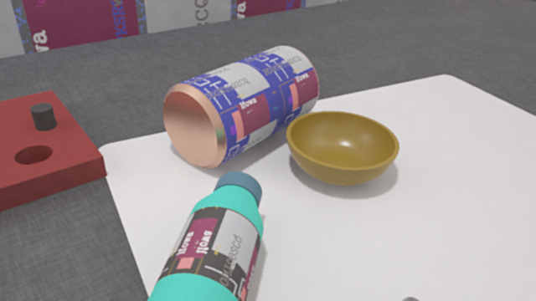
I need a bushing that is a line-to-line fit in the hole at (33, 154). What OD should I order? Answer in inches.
1
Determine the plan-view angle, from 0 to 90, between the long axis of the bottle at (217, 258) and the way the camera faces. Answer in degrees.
8
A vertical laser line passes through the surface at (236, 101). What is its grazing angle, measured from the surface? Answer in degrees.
43
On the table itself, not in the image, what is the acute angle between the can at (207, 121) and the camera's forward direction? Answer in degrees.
38
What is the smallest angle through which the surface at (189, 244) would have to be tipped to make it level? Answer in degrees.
23
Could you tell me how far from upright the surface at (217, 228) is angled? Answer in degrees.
85
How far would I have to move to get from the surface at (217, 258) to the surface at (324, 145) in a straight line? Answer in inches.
7
